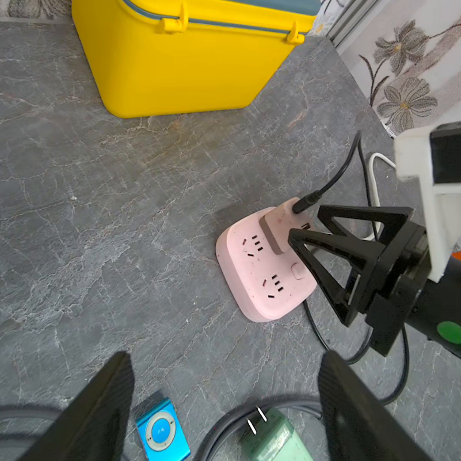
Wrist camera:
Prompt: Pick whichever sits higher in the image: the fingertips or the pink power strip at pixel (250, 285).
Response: the pink power strip at pixel (250, 285)

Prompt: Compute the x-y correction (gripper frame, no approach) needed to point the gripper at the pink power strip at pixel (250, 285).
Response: 2.7cm to the right; 10.9cm down

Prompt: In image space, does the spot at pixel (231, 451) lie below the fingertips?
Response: yes

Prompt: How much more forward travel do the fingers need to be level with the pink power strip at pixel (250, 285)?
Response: 15.6cm

